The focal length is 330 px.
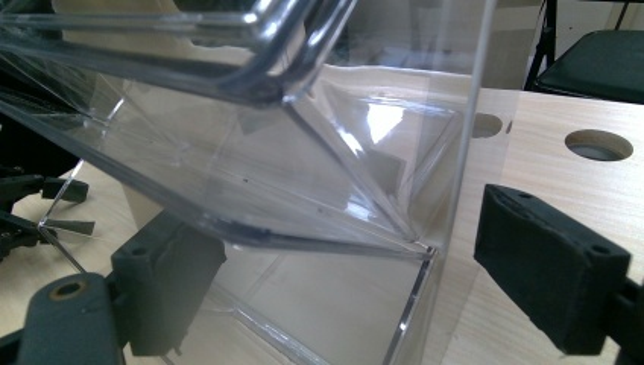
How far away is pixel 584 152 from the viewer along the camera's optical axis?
1.058 ft

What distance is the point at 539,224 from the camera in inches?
3.07

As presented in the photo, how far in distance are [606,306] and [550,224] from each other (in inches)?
0.76

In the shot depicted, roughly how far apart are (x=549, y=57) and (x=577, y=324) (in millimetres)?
1207

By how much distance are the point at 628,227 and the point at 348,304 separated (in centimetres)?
21.1

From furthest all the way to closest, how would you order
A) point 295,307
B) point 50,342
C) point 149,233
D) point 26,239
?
1. point 26,239
2. point 295,307
3. point 149,233
4. point 50,342

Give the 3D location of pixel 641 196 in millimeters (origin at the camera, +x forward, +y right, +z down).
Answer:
(257, 250, 12)

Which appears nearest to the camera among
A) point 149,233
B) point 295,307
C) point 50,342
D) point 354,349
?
point 50,342

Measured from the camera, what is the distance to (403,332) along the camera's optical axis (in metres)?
0.111

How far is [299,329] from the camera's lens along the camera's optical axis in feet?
0.743

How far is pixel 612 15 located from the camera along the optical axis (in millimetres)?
1224

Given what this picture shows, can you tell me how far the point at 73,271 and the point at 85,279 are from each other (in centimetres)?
31.9

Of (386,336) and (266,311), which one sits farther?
(266,311)

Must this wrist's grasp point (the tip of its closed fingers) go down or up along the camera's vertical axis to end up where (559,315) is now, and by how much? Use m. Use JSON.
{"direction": "down", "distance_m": 0.023}

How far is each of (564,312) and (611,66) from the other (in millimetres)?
1122

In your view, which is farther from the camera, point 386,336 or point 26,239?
point 26,239

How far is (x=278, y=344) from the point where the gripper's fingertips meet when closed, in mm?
155

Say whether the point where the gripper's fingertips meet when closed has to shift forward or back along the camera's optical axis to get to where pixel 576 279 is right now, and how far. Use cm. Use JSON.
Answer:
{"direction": "back", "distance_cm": 4.4}

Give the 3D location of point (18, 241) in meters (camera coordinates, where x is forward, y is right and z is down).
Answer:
(0.288, -0.266, 0.052)

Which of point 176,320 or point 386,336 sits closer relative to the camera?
point 176,320

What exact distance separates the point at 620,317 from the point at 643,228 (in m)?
0.240

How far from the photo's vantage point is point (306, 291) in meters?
0.247

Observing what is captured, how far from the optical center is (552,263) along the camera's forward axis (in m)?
0.075

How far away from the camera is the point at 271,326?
23.2cm

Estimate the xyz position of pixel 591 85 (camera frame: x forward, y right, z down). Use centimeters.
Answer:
(82.3, 67.9, -24.1)

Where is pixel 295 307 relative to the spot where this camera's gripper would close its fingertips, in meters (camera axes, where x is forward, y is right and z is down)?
(0.127, -0.028, 0.085)

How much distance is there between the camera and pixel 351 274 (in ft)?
0.825
